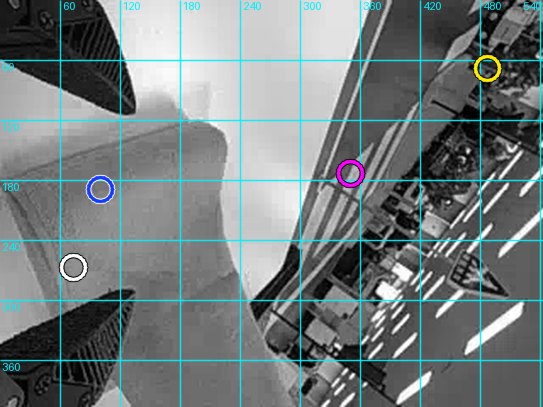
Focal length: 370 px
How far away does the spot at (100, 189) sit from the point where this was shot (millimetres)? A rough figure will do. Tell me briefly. Somewhere near 278 millimeters.
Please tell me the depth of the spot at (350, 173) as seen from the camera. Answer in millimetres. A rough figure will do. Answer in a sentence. I'd estimate 4999 millimeters.
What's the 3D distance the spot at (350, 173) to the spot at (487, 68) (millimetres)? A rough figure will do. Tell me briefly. Best guess: 4755 millimeters.
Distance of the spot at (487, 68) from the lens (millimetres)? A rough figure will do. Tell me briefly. Maybe 7384 millimeters.
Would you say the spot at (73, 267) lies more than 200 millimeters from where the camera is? Yes
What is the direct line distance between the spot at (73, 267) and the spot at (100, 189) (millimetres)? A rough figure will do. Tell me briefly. About 70 millimeters, straight-line.
